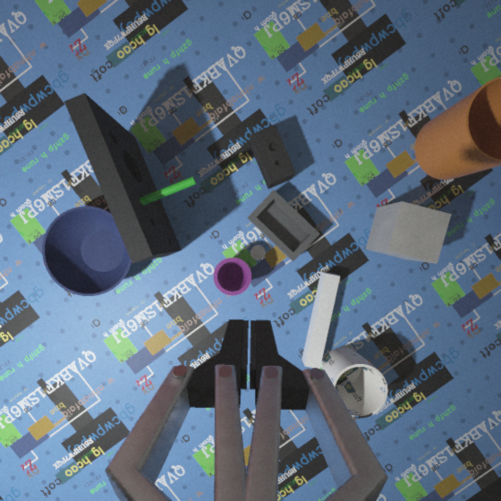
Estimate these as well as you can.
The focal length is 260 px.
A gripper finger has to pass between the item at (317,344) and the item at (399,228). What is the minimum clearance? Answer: 2.1 in.
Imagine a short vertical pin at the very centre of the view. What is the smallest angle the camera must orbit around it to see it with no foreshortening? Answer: 87 degrees.
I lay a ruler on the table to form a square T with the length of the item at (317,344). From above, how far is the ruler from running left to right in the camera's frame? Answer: 14 degrees.
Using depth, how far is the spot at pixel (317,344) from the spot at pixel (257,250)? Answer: 5.8 in.
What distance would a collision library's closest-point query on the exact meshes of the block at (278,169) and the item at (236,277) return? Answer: 3.9 in.
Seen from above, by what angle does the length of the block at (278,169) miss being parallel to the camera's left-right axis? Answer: 67 degrees.
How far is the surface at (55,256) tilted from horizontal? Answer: 63 degrees.
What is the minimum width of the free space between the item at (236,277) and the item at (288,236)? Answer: 1.7 in.
